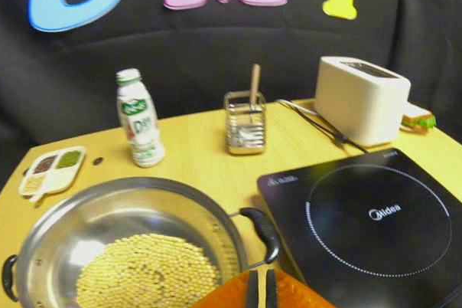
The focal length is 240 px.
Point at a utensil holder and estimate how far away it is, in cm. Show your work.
Location: (242, 113)
Endpoints: (226, 123), (265, 121)
Apparent span = √((265 - 226)² + (123 - 121)²) = 39 px
Physical span ≈ 7.9 cm
Distance = focal length · physical span / apparent span = 240 · 7.9 / 39 = 48.6 cm
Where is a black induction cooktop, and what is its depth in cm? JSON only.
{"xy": [395, 253], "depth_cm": 22.0}
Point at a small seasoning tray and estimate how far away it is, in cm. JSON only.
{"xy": [52, 172], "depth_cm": 38.2}
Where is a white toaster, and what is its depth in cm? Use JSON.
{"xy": [362, 92], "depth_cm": 41.4}
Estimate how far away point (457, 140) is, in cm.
88.2
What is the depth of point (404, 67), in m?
0.71
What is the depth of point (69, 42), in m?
0.44
